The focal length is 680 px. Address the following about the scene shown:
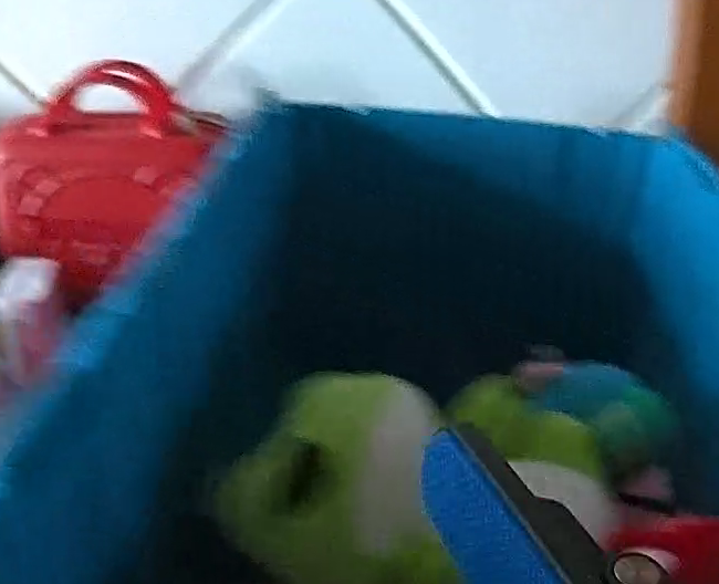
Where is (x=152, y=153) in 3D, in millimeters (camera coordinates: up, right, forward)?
(148, -218, 688)

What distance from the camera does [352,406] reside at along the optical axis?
13.22 inches

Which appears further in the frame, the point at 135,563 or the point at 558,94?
the point at 558,94

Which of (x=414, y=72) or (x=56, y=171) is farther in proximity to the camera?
(x=414, y=72)

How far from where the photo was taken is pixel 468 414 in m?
0.38

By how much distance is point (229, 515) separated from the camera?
31.8 centimetres

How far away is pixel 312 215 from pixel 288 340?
0.12m

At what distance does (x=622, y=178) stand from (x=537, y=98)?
0.25 metres

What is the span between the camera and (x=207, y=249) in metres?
0.38

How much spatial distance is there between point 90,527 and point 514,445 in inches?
8.85

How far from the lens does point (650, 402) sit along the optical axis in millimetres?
368

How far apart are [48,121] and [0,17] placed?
0.725ft

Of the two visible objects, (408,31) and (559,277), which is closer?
(559,277)

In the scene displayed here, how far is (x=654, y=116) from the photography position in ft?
2.73

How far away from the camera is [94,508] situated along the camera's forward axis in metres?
0.25

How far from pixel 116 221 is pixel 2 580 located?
0.58 metres

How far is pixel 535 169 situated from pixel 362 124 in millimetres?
169

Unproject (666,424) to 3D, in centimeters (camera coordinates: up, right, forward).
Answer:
(-7.7, 18.4, 36.5)

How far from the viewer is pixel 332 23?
781mm

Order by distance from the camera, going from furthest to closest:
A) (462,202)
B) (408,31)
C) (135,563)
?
(408,31) > (462,202) > (135,563)

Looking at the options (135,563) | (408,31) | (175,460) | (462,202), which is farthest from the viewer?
(408,31)

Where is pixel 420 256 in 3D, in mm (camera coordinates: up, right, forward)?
(34, 60, 663)

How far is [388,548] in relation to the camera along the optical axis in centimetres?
30.0
